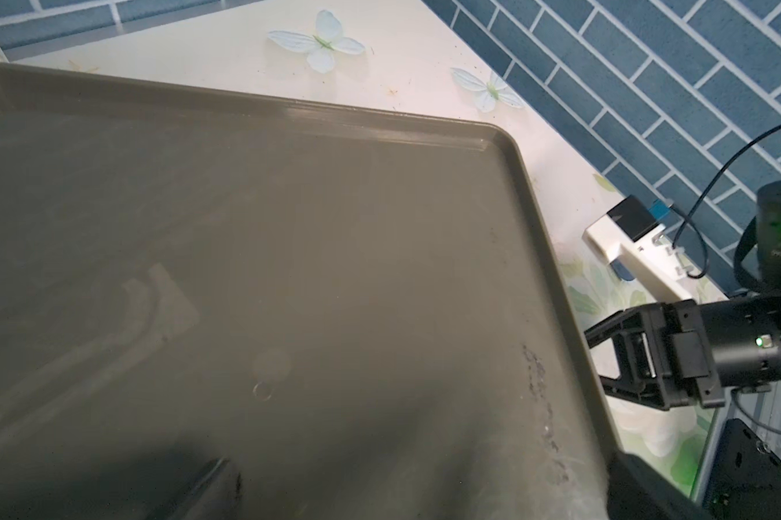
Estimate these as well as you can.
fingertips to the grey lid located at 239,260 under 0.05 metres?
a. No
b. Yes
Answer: a
